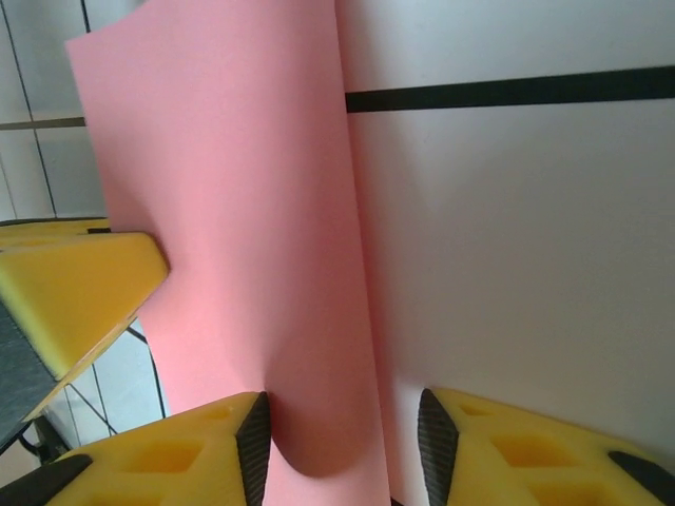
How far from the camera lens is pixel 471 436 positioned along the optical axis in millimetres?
68

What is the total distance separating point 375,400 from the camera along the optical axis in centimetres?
8.9

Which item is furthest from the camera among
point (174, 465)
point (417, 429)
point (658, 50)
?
point (417, 429)

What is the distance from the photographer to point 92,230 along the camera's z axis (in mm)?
132

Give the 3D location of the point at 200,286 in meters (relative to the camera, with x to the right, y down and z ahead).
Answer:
(-0.033, 0.007, 0.101)

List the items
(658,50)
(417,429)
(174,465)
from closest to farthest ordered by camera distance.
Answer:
(658,50) < (174,465) < (417,429)

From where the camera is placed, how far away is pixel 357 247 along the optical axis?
78mm

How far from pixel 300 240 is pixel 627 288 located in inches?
2.06

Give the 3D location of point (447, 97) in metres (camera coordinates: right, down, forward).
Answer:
(0.019, -0.028, 0.072)

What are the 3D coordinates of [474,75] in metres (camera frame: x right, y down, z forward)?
(0.022, -0.030, 0.068)

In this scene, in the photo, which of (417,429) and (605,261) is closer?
(605,261)

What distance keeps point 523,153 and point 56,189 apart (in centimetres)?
24.7

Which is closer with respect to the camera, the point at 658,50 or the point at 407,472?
the point at 658,50

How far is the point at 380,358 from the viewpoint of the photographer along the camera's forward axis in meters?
0.099

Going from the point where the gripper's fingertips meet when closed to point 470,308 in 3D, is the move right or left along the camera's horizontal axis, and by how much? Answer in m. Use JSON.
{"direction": "right", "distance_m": 0.023}

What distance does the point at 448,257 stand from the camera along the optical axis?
0.080 m

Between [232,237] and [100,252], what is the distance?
0.157ft

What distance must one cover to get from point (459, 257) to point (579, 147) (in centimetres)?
2.7

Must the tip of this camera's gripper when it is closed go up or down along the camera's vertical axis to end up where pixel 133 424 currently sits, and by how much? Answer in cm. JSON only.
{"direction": "down", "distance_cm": 6.6}

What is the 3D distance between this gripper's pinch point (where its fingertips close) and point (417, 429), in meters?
0.018

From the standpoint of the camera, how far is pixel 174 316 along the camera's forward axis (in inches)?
4.61

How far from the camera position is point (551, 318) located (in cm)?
7.0

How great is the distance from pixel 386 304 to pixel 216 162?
0.047 meters

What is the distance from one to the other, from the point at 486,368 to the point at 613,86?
5.2cm

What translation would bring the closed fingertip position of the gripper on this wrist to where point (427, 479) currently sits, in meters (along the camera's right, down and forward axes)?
(0.018, 0.016, 0.001)

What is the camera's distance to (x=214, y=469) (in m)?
0.062
